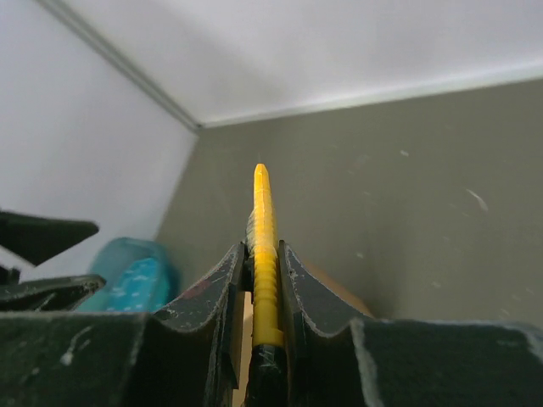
**Question:** Give me the depth of the surface at x=46, y=298. I need it in cm. Roughly is fine. Digits only.
**Answer:** 27

**Question:** 110 centimetres — is the surface at x=482, y=162 closer than that to the camera? (yes/no)
**Answer:** yes

**Question:** Estimate the real-world distance between the surface at x=130, y=230 and the surface at x=482, y=162. I need it in cm. Roughly is fine. Digits only.
**Answer:** 75

**Question:** Nearer to camera: the surface at x=130, y=230, or the surface at x=210, y=314?
**Answer:** surface at x=210, y=314

**Question:** Say the depth of the surface at x=442, y=207. I need it in cm. Roughly is fine. Digits only.
**Answer:** 48

**Question:** Figure out whether the surface at x=416, y=93 or the surface at x=362, y=274 is nearer the camera.
**Answer:** surface at x=362, y=274

